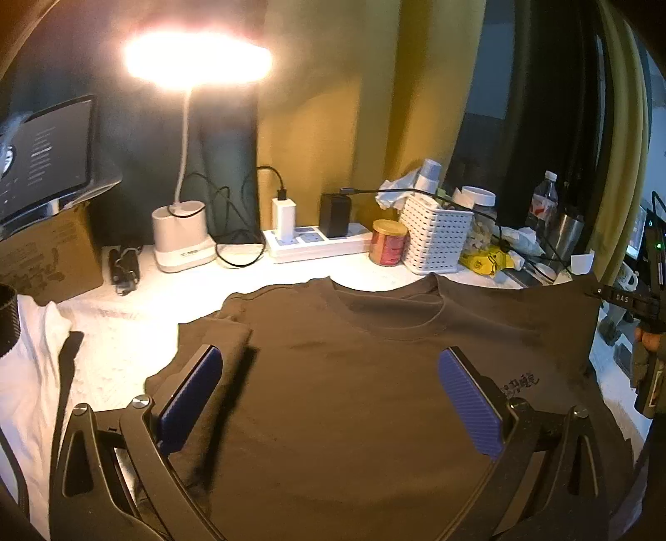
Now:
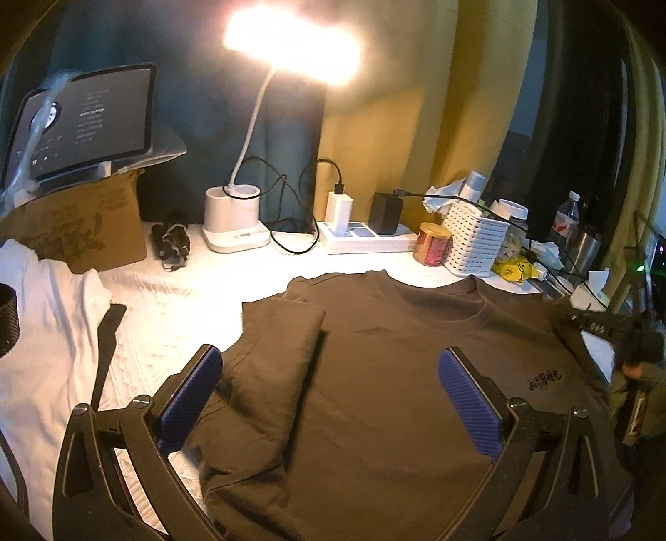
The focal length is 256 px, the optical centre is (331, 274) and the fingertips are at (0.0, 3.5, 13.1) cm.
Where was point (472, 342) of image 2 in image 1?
[429, 349]
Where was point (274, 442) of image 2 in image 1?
[189, 463]
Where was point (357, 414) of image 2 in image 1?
[280, 437]
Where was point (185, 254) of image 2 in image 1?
[133, 278]
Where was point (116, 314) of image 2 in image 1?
[74, 341]
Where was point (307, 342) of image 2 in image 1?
[228, 364]
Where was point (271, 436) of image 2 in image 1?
[187, 457]
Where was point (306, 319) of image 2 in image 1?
[230, 339]
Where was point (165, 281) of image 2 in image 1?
[116, 306]
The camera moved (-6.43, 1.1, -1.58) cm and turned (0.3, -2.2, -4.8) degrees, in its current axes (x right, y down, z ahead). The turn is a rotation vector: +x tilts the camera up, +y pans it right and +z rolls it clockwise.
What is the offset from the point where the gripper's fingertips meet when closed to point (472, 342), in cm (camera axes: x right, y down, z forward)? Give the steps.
Match in image 1: (429, 349)
Lens distortion: too large to triangulate
Depth ≈ 27.0 cm
Right of the camera ≈ 17.2 cm
Down from the camera ≈ 8.2 cm
From the fingertips = (right, down, depth) − fingertips = (17.2, 8.2, 27.0) − (0.0, 3.5, 13.1) = (17.2, 4.7, 13.9) cm
Between the fingers? no
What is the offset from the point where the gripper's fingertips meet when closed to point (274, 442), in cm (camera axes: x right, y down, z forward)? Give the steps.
Match in image 1: (189, 463)
Lens distortion: too large to triangulate
Depth ≈ 13.6 cm
Right of the camera ≈ -3.7 cm
Down from the camera ≈ 10.9 cm
From the fingertips = (right, down, depth) − fingertips = (-3.7, 10.9, 13.6) − (0.0, 3.5, 13.1) = (-3.7, 7.4, 0.5) cm
Between the fingers? no
